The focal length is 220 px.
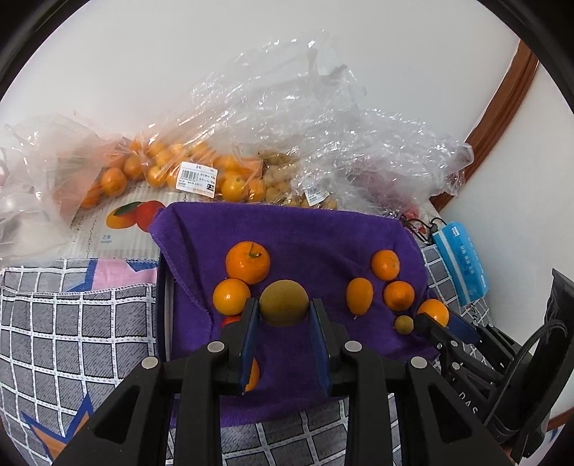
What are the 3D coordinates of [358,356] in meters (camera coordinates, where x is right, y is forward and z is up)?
(0.028, 0.071, -0.040)

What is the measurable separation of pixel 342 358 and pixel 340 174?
248 millimetres

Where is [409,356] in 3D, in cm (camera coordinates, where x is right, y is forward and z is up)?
(15.3, 21.3, -13.0)

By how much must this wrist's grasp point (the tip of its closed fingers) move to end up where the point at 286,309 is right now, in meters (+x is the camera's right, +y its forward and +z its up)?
(0.002, -0.020, 0.004)

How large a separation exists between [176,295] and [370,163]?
274mm

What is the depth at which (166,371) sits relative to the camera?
6.6 centimetres

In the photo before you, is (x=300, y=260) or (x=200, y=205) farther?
(x=300, y=260)

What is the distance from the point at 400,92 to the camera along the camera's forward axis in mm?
287

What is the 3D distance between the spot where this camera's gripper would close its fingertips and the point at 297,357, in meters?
0.094

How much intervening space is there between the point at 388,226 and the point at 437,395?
0.955 ft

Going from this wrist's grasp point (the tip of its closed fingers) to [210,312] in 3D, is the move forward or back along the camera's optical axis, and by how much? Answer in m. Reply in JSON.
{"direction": "forward", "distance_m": 0.061}

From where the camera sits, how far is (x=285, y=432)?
0.493 feet

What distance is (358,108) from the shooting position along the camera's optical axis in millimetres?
228

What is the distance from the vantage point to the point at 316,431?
15.7cm

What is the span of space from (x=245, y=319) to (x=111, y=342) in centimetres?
15.8

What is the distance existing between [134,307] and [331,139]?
297mm

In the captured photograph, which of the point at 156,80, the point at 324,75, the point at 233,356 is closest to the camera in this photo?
the point at 233,356

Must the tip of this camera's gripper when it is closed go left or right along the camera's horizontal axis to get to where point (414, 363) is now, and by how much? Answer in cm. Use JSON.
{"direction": "right", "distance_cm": 4.9}

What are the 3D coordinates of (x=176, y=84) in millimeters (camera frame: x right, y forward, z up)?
(-147, 214, 228)

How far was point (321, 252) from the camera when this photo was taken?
0.270 metres

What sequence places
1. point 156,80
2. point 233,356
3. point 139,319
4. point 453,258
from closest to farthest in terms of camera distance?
point 233,356 → point 139,319 → point 156,80 → point 453,258

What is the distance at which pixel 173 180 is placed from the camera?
248 millimetres

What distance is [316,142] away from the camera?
0.265 m

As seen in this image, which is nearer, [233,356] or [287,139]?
[233,356]

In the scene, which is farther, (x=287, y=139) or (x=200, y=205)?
(x=287, y=139)

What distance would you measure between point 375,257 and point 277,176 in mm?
169

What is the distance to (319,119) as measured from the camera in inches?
9.97
